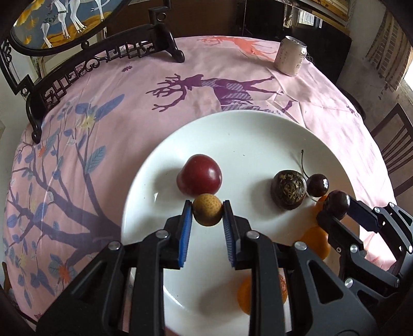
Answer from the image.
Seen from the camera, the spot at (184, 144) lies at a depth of 6.2 inches.
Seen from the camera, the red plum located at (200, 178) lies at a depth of 5.1 inches.
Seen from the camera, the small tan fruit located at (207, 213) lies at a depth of 4.3 inches.
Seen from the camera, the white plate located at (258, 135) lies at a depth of 7.1 inches.
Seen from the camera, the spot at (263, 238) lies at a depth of 2.9 inches.
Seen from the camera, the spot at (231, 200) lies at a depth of 6.1 inches.
